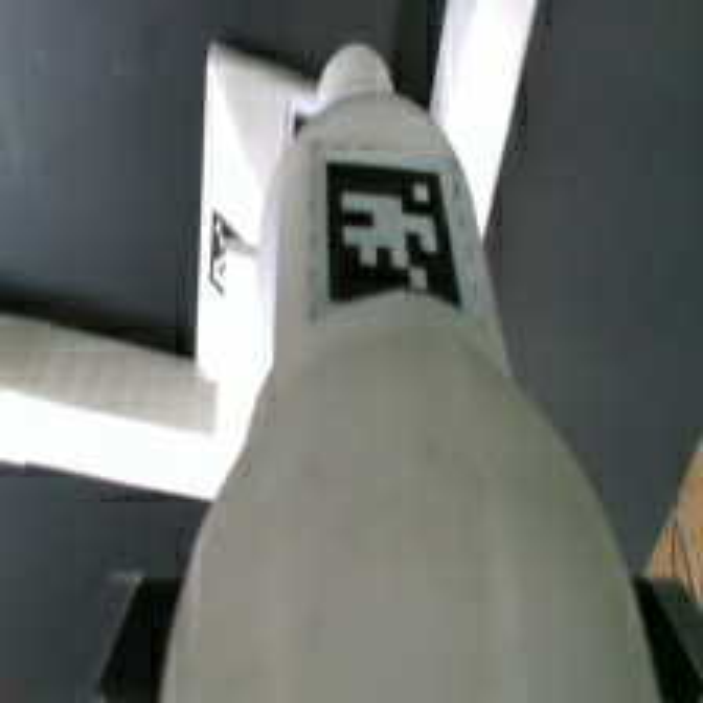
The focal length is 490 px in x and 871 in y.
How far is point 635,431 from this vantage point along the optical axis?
0.870 feet

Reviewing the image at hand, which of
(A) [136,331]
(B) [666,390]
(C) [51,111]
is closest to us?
(C) [51,111]

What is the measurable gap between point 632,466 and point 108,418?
0.26 m

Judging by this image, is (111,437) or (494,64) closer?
(494,64)

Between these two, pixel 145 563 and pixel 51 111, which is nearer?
pixel 51 111

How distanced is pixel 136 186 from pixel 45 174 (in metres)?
0.03

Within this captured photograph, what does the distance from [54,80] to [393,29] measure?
0.418 feet

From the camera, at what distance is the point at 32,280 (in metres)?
0.21

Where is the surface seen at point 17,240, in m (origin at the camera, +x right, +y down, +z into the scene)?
(-0.140, -0.025, 0.205)

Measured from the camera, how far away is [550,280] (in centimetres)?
23.1

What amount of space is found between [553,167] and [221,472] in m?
0.16

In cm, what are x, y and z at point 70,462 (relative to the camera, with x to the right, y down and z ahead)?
(-11.9, 2.7, 20.7)

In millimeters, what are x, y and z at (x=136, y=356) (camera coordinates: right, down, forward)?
(-98, 3, 221)

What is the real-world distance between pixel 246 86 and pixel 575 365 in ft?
0.57

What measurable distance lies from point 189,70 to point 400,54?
80mm

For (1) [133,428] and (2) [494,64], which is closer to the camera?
(2) [494,64]

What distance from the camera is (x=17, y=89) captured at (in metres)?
0.18

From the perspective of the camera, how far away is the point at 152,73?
0.19 metres

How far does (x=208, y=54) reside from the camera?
0.18m

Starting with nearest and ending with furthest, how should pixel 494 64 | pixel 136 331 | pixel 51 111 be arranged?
pixel 494 64
pixel 51 111
pixel 136 331

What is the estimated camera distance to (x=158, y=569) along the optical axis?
272mm

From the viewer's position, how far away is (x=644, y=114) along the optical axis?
20.8 centimetres

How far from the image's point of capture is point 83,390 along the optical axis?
8.07 inches
